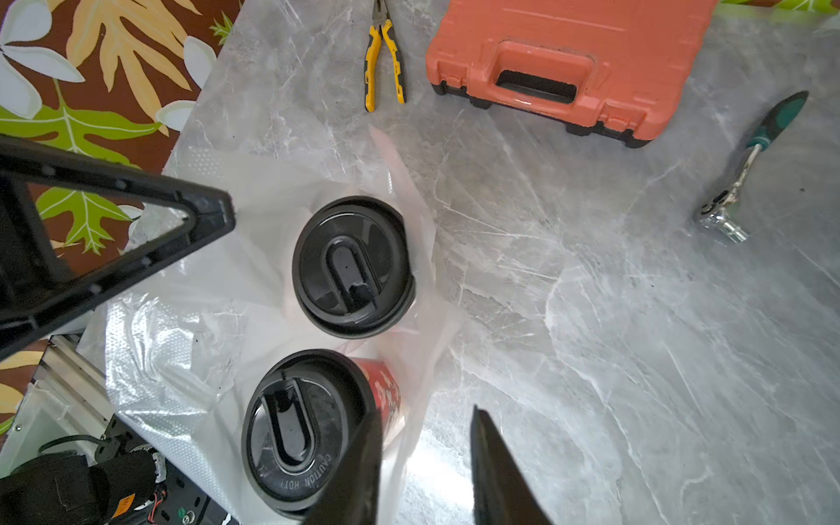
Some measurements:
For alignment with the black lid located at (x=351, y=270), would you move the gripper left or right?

left

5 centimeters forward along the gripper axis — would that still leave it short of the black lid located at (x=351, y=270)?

Yes.

